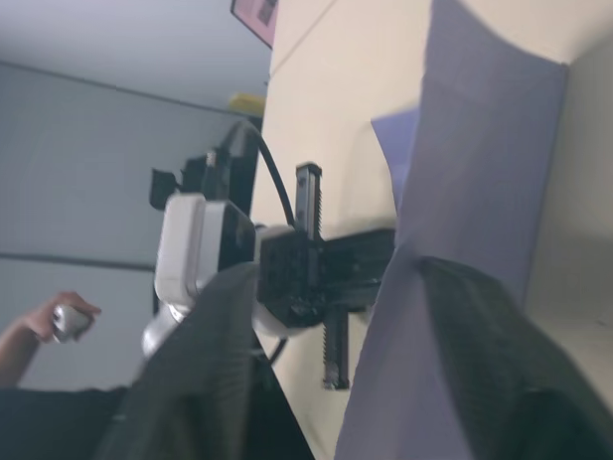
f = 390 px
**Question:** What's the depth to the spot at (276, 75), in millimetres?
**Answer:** Its depth is about 564 millimetres.

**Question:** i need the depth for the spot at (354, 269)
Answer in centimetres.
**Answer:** It's about 18 centimetres away.

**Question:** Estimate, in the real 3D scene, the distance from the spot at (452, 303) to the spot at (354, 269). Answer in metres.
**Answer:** ~0.11 metres

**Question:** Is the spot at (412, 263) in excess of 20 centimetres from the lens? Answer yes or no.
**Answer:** no

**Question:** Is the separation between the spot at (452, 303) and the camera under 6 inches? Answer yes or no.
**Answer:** yes

